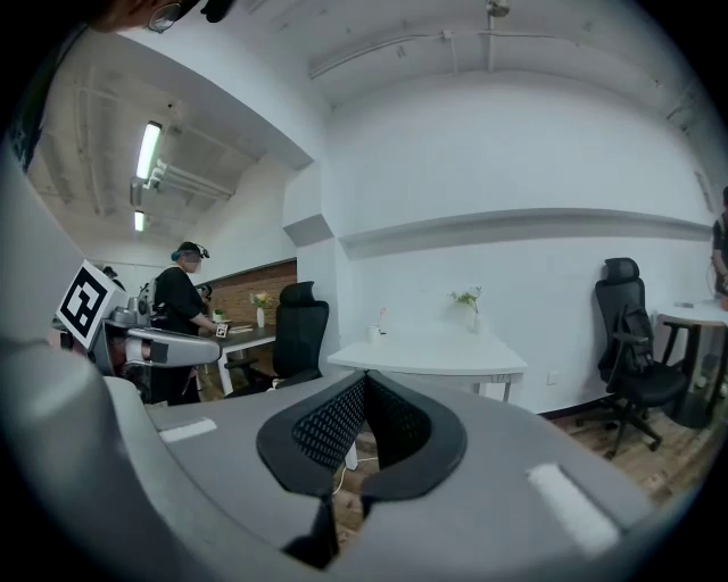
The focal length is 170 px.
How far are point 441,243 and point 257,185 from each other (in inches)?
93.90

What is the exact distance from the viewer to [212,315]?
2562mm

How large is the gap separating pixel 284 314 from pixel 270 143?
4.278ft

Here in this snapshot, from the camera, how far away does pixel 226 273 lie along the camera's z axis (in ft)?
6.854

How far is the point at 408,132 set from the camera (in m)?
1.029

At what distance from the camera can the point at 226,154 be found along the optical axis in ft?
5.483

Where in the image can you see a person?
(183, 301)

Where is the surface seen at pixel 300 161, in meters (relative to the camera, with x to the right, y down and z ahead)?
(-0.538, -1.040, 1.183)

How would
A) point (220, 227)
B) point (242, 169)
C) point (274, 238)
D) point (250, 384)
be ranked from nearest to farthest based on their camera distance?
point (250, 384), point (274, 238), point (242, 169), point (220, 227)

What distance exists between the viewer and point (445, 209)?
93.4cm

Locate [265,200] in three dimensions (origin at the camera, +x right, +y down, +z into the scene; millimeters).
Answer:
(-1207, -1050, 1765)

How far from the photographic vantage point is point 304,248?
135.1 cm

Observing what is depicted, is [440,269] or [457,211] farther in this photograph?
[440,269]

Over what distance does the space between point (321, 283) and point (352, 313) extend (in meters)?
0.331

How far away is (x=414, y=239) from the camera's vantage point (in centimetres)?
116.8

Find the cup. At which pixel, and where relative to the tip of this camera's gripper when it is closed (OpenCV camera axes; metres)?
(372, 333), offset (0.042, 0.198, 0.817)

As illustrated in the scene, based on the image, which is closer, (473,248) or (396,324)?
(473,248)

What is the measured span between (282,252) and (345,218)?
0.759 meters

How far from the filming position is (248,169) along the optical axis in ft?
6.814
